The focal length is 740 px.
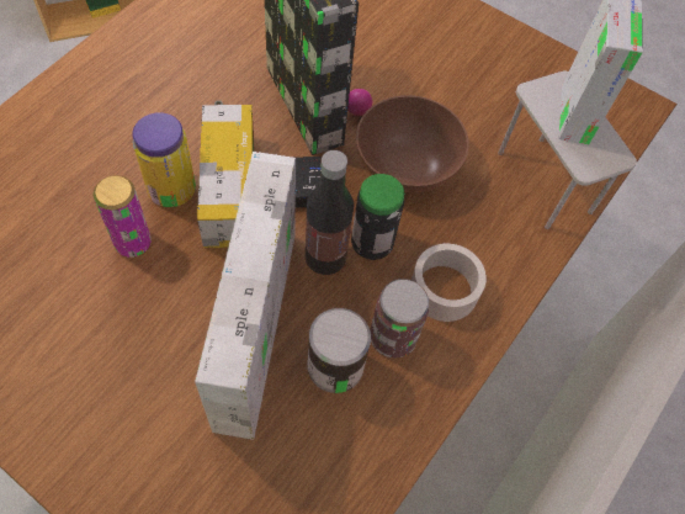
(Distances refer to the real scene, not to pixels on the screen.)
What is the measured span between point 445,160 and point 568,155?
0.648 ft

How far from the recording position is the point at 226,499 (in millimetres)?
884

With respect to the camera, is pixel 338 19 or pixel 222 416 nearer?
pixel 222 416

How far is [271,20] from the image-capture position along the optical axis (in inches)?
42.83

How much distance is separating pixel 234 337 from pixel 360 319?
6.93 inches

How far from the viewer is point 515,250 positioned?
3.534ft

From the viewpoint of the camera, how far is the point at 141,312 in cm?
99.3

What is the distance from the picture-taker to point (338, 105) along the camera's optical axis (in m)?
1.056

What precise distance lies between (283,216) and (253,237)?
49 millimetres

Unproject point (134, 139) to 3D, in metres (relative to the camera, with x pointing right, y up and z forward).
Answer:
(-0.275, 0.155, 0.962)

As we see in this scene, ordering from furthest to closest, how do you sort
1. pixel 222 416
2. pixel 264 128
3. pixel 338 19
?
pixel 264 128, pixel 338 19, pixel 222 416

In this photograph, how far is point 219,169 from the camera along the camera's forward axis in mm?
1019

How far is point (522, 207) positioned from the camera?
1114 mm

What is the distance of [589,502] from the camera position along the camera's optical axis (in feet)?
2.653

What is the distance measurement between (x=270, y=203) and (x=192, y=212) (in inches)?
9.99

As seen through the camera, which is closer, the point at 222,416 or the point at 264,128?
the point at 222,416

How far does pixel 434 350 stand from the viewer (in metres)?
0.994

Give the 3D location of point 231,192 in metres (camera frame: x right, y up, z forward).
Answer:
(-0.153, 0.088, 1.001)

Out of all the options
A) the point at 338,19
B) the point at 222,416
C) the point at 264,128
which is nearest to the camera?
the point at 222,416

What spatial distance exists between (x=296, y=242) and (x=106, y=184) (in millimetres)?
279

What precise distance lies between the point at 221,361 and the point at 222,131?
1.349 ft

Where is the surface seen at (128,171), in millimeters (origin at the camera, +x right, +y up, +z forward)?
(-324, 129, 1101)
